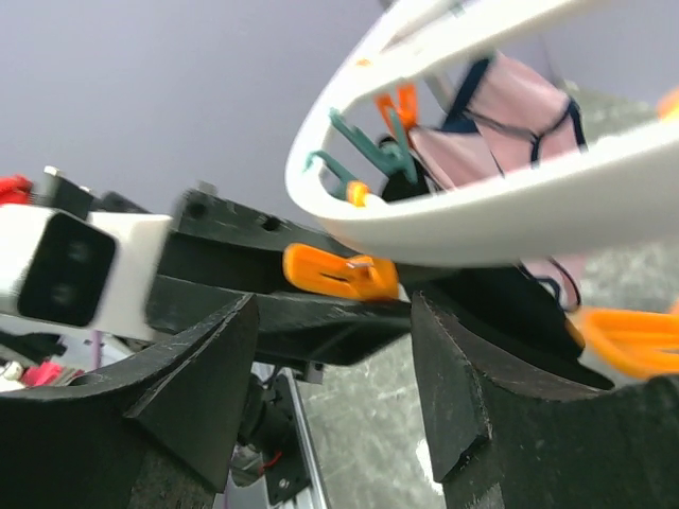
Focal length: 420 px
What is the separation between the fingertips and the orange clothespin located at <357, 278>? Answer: 1.6 cm.
